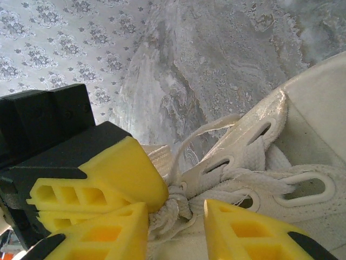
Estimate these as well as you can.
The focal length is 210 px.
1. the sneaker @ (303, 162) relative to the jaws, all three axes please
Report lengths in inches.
2.2 inches to the right, 0.7 inches up, 0.3 inches forward.
